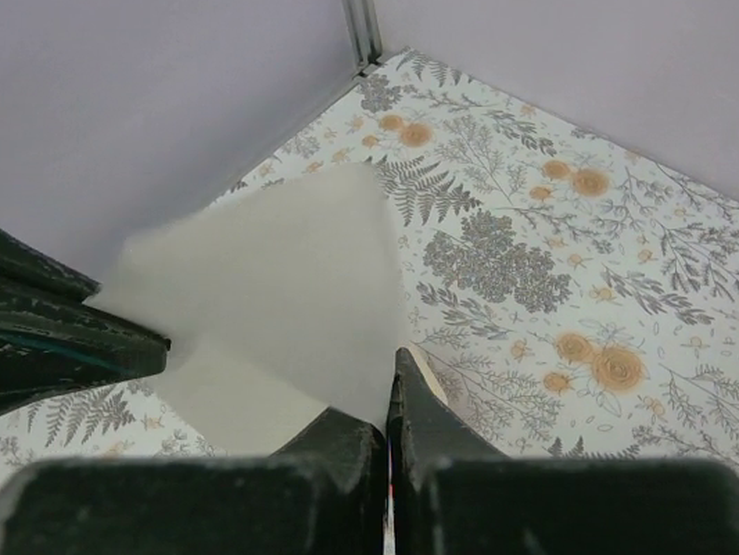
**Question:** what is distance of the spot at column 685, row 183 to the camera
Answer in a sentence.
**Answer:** From the lens, the spot at column 685, row 183 is about 57 cm away.

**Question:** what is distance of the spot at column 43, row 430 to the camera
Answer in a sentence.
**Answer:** From the lens, the spot at column 43, row 430 is about 54 cm away.

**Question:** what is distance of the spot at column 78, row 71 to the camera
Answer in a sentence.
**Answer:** From the lens, the spot at column 78, row 71 is about 55 cm away.

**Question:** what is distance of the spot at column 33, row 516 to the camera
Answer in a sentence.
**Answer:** From the lens, the spot at column 33, row 516 is about 3 cm away.

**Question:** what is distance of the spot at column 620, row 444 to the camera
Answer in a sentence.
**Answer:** From the lens, the spot at column 620, row 444 is about 44 cm away.

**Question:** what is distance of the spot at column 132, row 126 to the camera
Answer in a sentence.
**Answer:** From the lens, the spot at column 132, row 126 is about 62 cm away.

